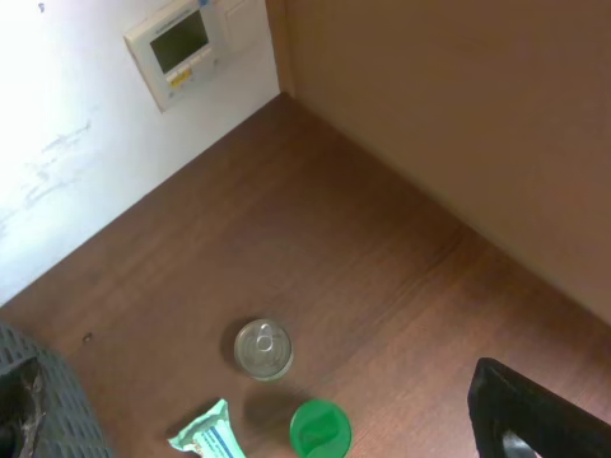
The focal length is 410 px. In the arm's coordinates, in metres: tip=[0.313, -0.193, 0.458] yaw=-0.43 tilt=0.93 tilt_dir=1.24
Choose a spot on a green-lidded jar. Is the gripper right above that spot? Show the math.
Green-lidded jar: pixel (320, 424)
Where the gripper would land: (313, 434)
Gap right in the picture ≈ 0.007 m
Gap up in the picture ≈ 0.010 m
Picture right, in the arm's axes = (cos(yaw), sin(yaw)) = (cos(-0.43), sin(-0.43)) = (0.909, -0.417)
Picture up, in the arm's axes = (-sin(yaw), cos(yaw)) = (0.417, 0.909)
Move = gap right × picture right + gap up × picture up = 0.007 × (0.909, -0.417) + 0.010 × (0.417, 0.909) = (0.011, 0.006) m
New position = tip + move = (0.313, -0.193) + (0.011, 0.006) = (0.324, -0.187) m
Distance to move = √(0.011² + 0.006²) = 0.013 m
Lined up (within 0.02 m)? 0.013 < 0.02, so yes
